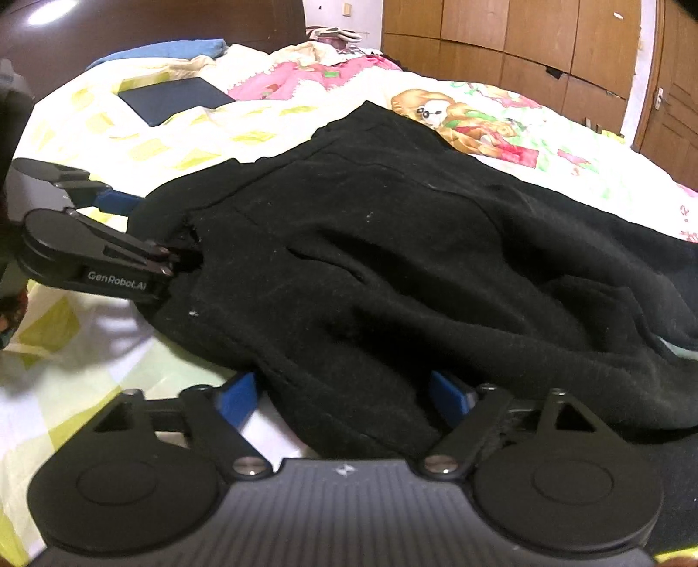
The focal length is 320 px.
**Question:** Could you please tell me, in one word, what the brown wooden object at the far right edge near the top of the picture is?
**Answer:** Door

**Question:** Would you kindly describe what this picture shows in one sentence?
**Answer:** A black garment lies on a bed with colourful patterned bedding while black gripper jaws with blue pads hold or touch it, with wooden cabinets in the background.

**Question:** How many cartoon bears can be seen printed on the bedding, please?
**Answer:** There is one cartoon bear visible on the bedding.

**Question:** Does the spot at pixel (395, 67) appear deeper in the image than the point at (174, 47)? Answer yes or no.
**Answer:** Yes

